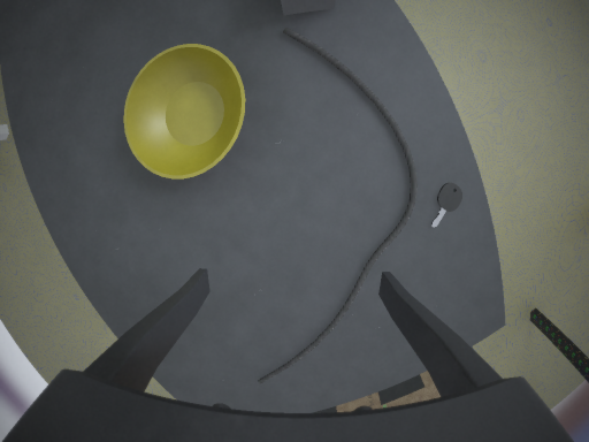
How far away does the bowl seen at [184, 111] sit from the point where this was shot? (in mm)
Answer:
217 mm
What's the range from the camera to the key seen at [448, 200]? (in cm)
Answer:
22.9 cm
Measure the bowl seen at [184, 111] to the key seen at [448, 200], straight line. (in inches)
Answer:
10.5 in
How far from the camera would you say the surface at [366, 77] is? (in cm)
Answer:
20.6 cm
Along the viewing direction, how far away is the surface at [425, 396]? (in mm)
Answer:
476 mm
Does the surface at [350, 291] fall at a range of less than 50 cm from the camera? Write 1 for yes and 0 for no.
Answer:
1
